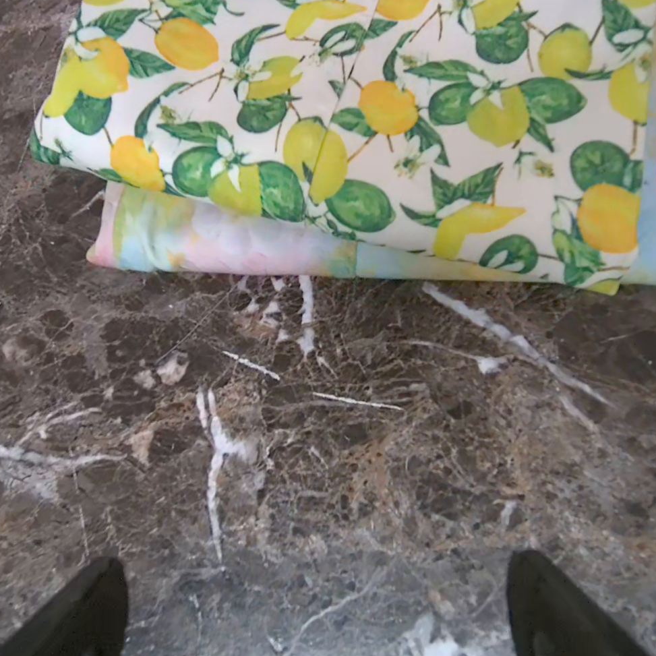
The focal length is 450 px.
Operator: For alignment with the lemon cloth at (388, 83), how much vertical motion in the tool frame does the gripper need?
Robot: 8.6 centimeters up.
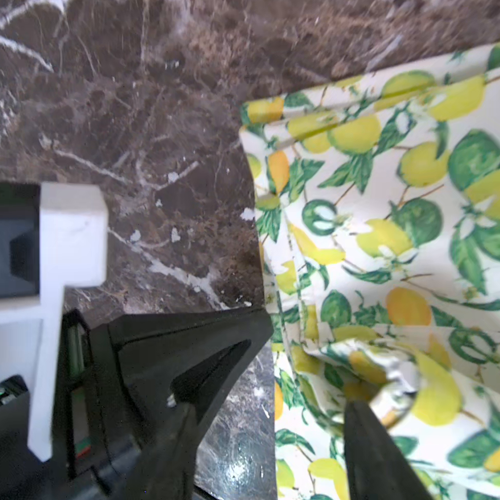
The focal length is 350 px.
Operator: For alignment with the lemon cloth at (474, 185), how much vertical motion in the tool frame does the gripper need?
Robot: 3.5 centimeters up.
